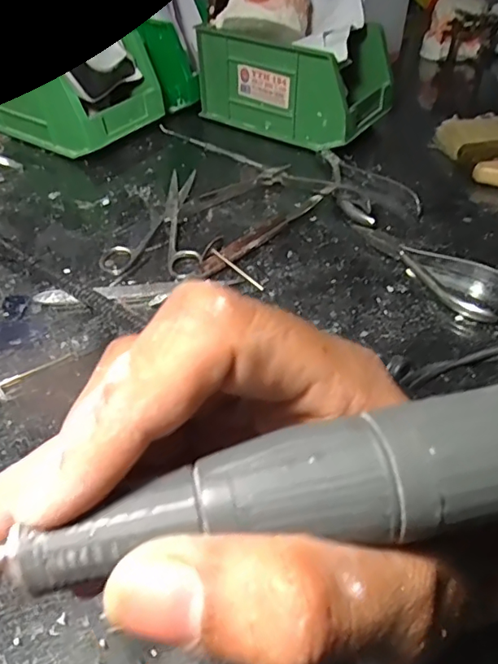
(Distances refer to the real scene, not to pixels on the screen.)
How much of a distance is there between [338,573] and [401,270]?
300 millimetres

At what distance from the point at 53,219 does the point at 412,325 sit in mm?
284

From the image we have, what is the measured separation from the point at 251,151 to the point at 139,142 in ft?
0.361

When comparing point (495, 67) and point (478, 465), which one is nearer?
point (478, 465)

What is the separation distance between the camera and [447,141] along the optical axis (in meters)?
0.481

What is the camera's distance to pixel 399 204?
43.1cm

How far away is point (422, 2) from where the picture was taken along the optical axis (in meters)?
0.812

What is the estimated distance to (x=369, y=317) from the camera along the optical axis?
32.9 cm

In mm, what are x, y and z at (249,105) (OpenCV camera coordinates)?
(0, -221, 508)

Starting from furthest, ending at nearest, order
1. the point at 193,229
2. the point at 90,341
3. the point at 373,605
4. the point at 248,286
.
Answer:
the point at 193,229
the point at 248,286
the point at 90,341
the point at 373,605

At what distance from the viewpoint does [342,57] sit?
17.37 inches

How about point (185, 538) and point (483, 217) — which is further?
point (483, 217)

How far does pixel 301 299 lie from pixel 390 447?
246 millimetres

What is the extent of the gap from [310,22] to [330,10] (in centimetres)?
2.3

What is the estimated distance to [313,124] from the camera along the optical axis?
1.565 ft

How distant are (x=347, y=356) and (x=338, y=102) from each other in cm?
39.3

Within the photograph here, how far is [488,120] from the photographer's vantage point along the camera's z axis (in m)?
0.496

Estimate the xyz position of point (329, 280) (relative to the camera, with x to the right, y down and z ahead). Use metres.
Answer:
(0.055, -0.035, 0.357)

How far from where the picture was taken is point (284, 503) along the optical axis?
96mm

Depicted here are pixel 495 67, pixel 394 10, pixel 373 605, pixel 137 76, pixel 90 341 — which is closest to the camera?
pixel 373 605

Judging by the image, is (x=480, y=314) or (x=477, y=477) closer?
(x=477, y=477)

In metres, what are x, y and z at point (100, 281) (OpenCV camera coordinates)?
(-0.101, -0.034, 0.355)

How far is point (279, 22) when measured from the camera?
0.449 meters
